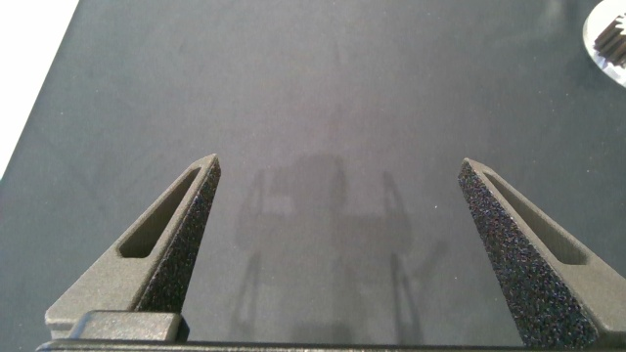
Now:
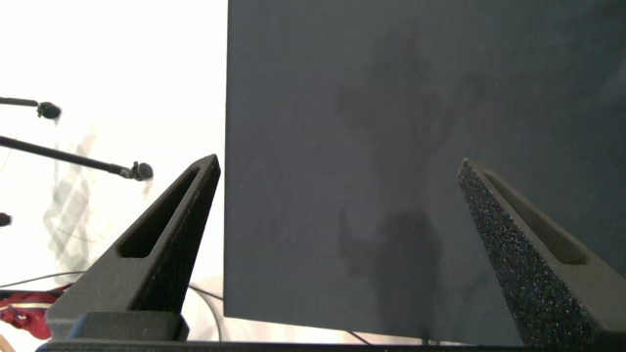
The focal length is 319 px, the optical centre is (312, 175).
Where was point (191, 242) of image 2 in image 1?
on the gripper
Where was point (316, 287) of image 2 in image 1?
hidden
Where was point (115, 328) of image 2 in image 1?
on the gripper
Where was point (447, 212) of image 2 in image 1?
[382, 148]
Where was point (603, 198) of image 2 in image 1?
[569, 129]
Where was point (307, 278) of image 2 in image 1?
hidden
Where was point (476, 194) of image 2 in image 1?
on the gripper
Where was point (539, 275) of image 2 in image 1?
on the gripper
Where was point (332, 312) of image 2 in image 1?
hidden
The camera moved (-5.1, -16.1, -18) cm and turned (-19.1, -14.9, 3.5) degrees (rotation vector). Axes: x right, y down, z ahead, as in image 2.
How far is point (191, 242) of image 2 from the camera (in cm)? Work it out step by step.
In image 1: it moves with the camera, so can't triangulate
Depth ≈ 9.4 cm
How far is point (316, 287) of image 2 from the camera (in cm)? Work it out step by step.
In image 1: hidden, so can't triangulate
Depth ≈ 44.3 cm
